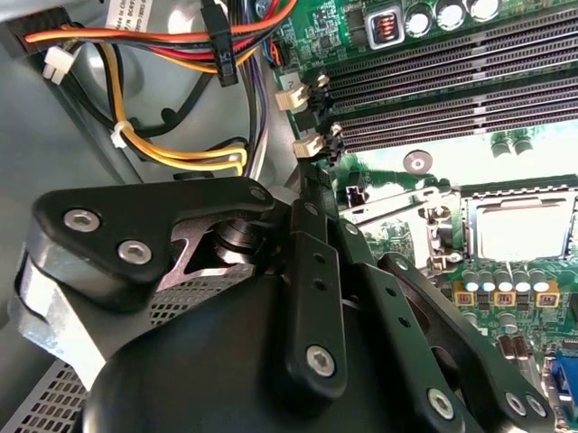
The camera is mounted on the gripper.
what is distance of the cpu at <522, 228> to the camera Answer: 147 mm.
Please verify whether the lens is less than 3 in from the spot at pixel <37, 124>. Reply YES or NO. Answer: NO.
